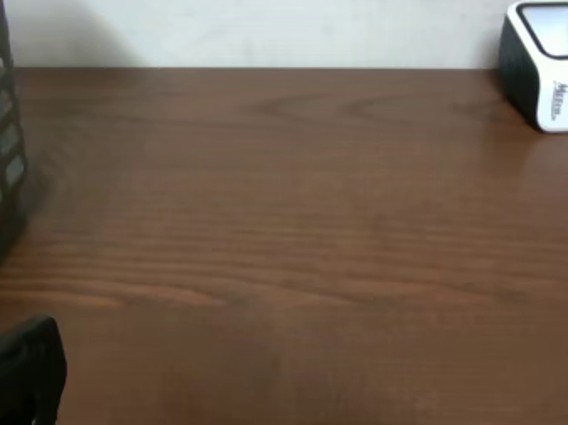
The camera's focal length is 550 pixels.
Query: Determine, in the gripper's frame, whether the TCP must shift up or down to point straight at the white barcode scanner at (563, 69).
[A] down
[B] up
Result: A
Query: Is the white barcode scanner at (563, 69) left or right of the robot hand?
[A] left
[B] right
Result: B
